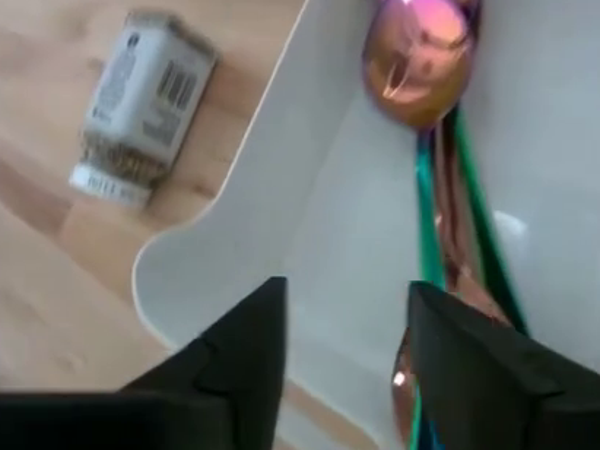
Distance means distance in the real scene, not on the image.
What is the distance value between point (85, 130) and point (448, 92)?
0.195m

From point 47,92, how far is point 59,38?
4.8cm

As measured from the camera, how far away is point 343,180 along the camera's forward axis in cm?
21.9

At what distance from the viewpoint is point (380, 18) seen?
0.180m

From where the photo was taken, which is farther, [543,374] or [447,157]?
[447,157]

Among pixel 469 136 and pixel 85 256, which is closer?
pixel 469 136

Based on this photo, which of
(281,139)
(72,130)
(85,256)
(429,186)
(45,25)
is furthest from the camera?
(45,25)

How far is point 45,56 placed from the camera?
0.386 meters

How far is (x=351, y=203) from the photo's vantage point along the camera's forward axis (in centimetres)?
21.5

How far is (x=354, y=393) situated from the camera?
0.662ft

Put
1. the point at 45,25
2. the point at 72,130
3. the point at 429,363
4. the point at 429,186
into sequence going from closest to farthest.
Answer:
the point at 429,363 < the point at 429,186 < the point at 72,130 < the point at 45,25

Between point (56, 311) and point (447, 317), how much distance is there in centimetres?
29.7

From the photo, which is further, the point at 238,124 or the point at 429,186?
the point at 238,124

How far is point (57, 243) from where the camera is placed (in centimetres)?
32.5

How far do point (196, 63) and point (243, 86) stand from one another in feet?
0.099

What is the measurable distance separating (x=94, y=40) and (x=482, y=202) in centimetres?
31.7

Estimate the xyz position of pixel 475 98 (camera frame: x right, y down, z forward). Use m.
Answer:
(0.074, -0.053, 0.197)

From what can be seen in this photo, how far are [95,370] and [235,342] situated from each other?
0.246m

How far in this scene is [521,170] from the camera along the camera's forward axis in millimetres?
182

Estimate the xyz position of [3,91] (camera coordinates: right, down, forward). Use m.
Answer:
(-0.256, -0.116, 0.409)

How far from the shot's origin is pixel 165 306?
16.2 centimetres

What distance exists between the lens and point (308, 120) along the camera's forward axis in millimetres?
207

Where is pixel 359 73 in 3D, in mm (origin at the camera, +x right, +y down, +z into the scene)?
(28, -71, 220)
